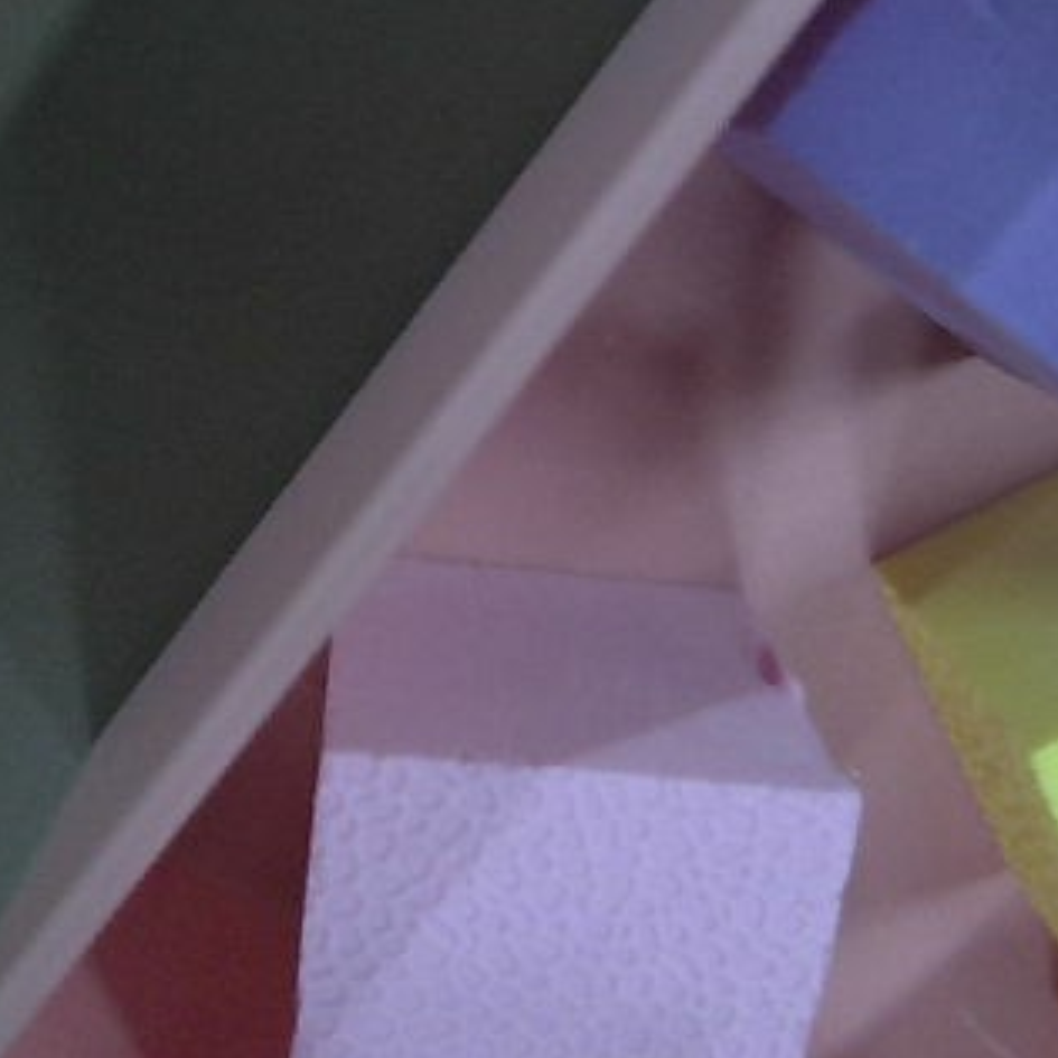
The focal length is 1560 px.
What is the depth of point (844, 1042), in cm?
26.3
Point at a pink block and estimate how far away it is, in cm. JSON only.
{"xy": [582, 834], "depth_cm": 18.3}
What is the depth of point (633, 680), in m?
0.206
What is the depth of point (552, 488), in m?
0.231
